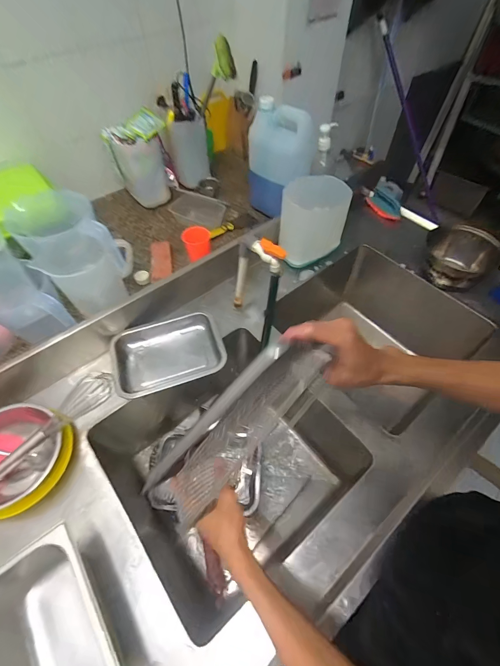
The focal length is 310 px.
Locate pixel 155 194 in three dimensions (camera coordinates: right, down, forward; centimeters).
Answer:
(-33.7, -49.3, 110.0)

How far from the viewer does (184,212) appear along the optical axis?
109.1 centimetres

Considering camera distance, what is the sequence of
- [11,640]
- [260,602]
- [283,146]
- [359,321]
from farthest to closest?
[359,321] > [283,146] > [11,640] > [260,602]

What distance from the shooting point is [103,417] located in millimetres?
700

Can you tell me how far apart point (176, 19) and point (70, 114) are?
44.1 centimetres

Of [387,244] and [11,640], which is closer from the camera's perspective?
[11,640]

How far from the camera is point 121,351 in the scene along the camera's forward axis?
0.783m

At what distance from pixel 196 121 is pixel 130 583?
1.268m

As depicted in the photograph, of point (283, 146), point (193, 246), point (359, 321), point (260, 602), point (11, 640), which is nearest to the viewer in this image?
point (260, 602)

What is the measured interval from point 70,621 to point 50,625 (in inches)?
1.16

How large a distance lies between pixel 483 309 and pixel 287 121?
769 mm

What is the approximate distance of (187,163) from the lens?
115.1cm

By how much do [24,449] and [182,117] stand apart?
1.036 m

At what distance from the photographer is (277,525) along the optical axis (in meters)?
0.842

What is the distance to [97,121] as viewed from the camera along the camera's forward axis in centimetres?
105.6

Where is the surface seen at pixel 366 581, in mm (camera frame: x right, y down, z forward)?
(197, 422, 524)

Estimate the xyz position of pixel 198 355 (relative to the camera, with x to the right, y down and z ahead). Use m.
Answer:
(-0.133, 0.058, 0.801)

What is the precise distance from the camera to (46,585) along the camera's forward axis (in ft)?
1.784

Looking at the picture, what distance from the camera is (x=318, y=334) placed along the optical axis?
1.212ft

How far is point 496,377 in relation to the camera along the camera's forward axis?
1.307 ft

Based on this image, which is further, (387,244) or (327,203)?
(387,244)

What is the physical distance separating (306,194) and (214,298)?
379 millimetres

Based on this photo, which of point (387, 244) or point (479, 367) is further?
point (387, 244)
